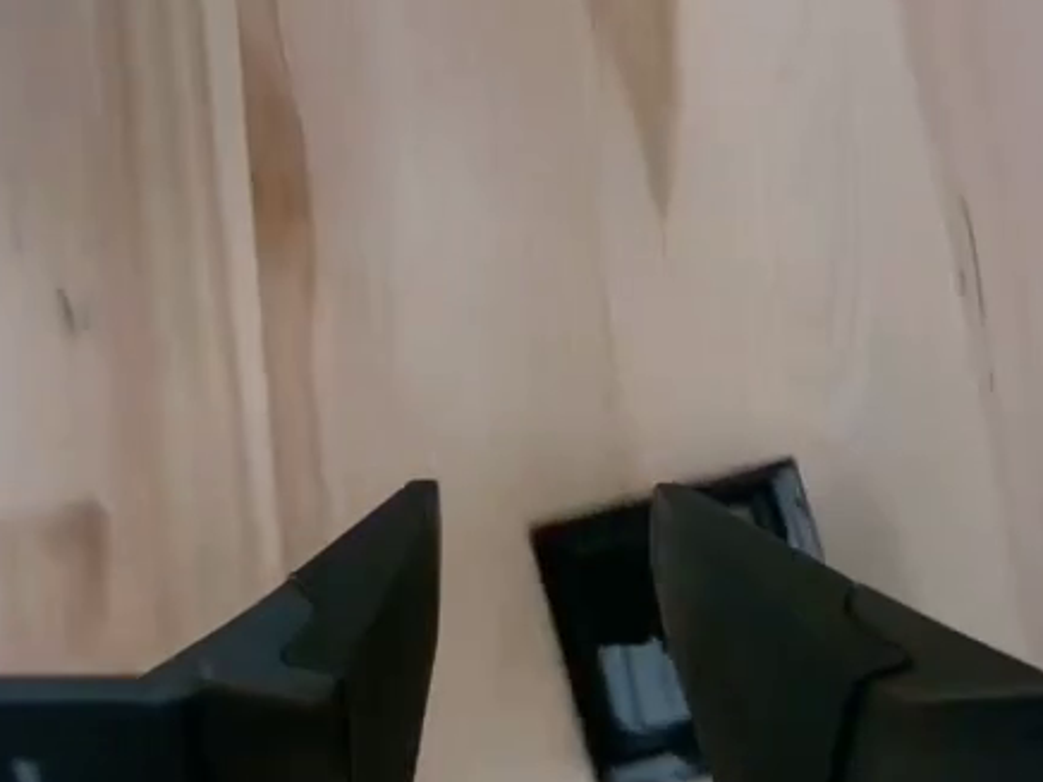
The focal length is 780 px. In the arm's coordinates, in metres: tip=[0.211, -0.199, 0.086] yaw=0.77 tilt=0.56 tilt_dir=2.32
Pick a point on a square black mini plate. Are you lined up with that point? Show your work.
Square black mini plate: pixel (613, 596)
Spot straight below the gripper: (522, 540)
Error right in the picture ≈ 0.021 m
Error up in the picture ≈ -0.014 m
Picture right, in the arm's axes = (cos(yaw), sin(yaw)) = (cos(0.77), sin(0.77)) = (0.718, 0.696)
Picture up, in the arm's axes = (-sin(yaw), cos(yaw)) = (-0.696, 0.718)
Move = error right × picture right + error up × picture up = 0.021 × (0.718, 0.696) + (-0.014) × (-0.696, 0.718) = (0.025, 0.005) m
New position = tip + move = (0.211, -0.199) + (0.025, 0.005) = (0.236, -0.194) m
Length of the move = √(0.025² + 0.005²) = 0.025 m
Lined up (within 0.02 m)? 0.025 ≥ 0.02, so no
